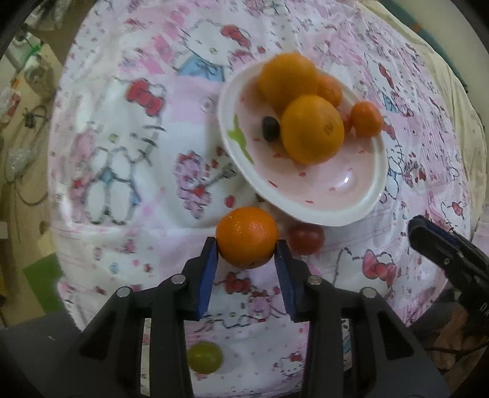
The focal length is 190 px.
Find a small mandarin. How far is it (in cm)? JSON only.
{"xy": [247, 236], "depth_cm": 10.8}
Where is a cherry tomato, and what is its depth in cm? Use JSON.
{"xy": [306, 238], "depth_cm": 14.7}
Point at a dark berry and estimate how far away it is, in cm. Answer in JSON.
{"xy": [270, 129], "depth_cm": 16.5}
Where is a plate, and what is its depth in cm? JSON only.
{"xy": [305, 215], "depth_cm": 14.2}
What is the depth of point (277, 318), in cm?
14.1
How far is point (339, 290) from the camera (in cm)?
7.1
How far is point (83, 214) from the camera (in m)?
0.111
